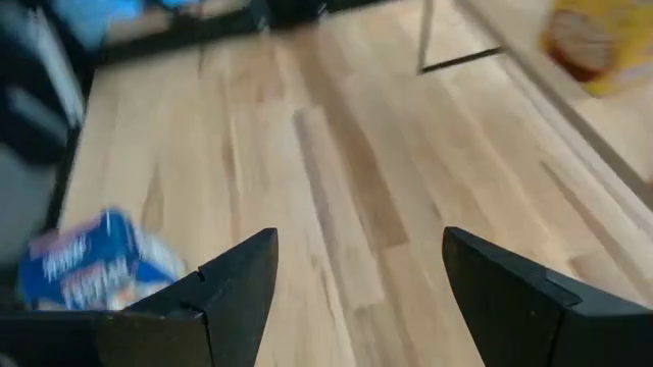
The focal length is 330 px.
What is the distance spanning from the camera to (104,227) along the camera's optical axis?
253 mm

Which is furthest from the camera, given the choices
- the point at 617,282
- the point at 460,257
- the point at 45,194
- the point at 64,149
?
the point at 64,149

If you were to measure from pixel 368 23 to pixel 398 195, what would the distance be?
0.346 m

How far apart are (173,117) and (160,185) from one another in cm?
12.3

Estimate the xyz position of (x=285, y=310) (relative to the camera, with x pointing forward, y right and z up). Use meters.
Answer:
(0.327, -0.047, -0.126)

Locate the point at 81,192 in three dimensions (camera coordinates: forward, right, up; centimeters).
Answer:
(43.6, -33.6, -1.1)

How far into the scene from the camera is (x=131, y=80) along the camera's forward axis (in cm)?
55.9

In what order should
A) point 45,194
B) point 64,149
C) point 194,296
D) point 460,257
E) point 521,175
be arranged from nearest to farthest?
point 194,296
point 460,257
point 521,175
point 45,194
point 64,149

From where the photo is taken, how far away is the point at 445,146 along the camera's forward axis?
41.3 centimetres

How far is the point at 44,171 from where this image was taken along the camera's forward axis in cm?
46.4

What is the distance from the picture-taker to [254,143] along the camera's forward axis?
0.451 metres

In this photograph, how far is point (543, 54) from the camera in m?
0.272

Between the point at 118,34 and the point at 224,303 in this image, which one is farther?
the point at 118,34

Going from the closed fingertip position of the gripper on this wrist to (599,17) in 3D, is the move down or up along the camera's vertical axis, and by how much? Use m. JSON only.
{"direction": "up", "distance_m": 0.130}

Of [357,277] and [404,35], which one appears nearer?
[357,277]

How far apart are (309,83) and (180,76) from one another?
0.225m

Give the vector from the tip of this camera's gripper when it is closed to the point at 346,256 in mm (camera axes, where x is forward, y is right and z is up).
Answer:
(242, 4, -59)

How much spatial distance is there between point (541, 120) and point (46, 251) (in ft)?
1.737

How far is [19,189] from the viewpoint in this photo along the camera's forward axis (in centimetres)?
45.1

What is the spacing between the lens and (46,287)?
0.772 feet

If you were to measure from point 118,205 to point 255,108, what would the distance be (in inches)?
8.76

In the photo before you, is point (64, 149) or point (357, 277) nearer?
point (357, 277)

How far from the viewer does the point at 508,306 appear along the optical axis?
0.072 metres

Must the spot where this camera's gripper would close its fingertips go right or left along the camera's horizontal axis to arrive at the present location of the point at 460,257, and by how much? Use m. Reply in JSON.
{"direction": "right", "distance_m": 0.025}

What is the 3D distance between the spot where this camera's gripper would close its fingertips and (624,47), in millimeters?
231

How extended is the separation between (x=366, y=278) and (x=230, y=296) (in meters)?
0.282

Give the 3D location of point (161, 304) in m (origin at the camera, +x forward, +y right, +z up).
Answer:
(0.060, -0.031, -0.022)
